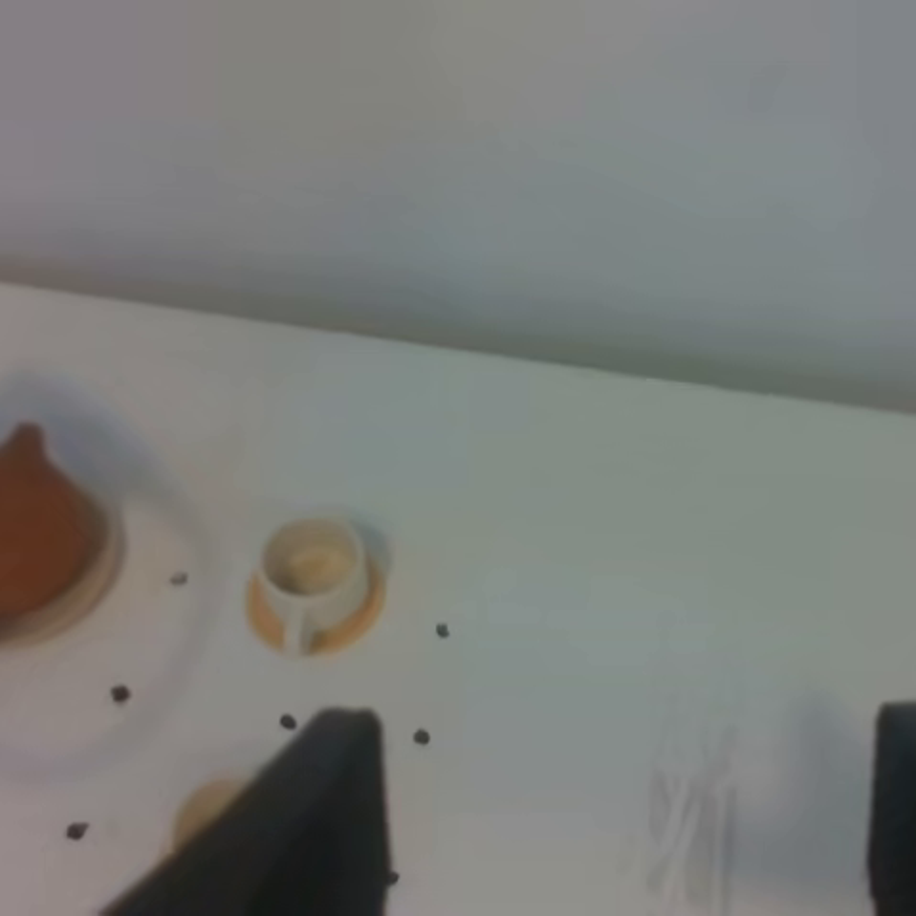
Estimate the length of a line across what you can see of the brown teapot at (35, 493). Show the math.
Real size ~ 9.7 cm
Opposite edges: (35, 425), (35, 609)
Apparent size = 609 - 425 = 184 px
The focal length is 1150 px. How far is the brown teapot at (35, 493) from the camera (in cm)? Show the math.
Depth = focal length * real size / apparent size = 1150 * 9.7 / 184 = 60.6 cm
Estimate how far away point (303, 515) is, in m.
0.678
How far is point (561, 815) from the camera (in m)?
0.581
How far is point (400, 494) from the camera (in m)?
0.690
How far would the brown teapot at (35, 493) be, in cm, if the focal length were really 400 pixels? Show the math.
Depth = focal length * real size / apparent size = 400 * 9.7 / 184 = 21.1 cm
